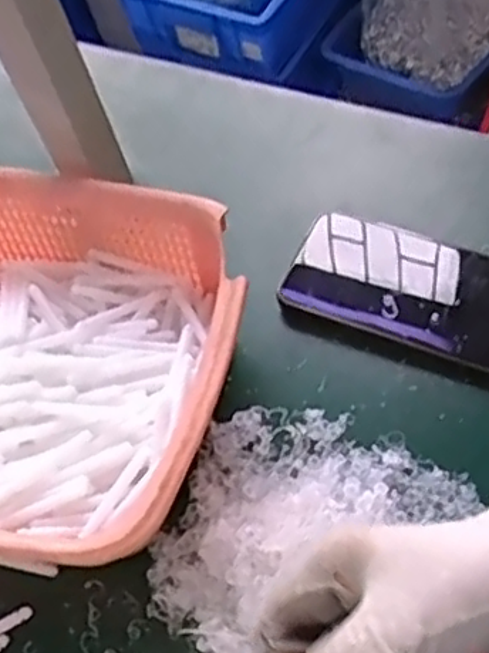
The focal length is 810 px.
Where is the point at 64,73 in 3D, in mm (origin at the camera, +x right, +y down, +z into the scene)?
(-93, -131, 476)

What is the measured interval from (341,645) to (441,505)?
0.154 metres

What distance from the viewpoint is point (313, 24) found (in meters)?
1.363

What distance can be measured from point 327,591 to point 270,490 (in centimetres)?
13.2

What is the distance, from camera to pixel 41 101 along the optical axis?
48.6cm

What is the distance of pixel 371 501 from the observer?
408mm

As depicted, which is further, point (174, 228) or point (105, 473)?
point (174, 228)

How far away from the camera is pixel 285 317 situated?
50.5 centimetres

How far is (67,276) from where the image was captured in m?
0.516

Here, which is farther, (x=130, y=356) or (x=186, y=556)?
(x=130, y=356)

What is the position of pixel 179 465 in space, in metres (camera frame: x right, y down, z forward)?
(-0.030, 0.066, 0.381)

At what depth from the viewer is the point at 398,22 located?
1362 millimetres

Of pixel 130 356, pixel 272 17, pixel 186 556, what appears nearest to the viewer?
pixel 186 556

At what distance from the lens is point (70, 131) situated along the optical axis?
493mm

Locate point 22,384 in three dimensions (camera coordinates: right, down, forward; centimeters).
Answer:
(-11.9, 3.3, 45.7)

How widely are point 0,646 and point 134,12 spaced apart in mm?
1184

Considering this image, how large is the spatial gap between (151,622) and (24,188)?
0.851 ft

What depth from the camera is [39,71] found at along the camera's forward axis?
0.464m

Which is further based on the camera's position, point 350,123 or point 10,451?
point 350,123

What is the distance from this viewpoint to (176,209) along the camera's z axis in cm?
47.3

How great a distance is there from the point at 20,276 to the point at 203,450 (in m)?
0.164

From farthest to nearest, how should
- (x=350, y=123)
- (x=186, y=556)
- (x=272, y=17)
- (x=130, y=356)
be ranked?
1. (x=272, y=17)
2. (x=350, y=123)
3. (x=130, y=356)
4. (x=186, y=556)

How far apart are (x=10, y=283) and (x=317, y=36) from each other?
977 millimetres
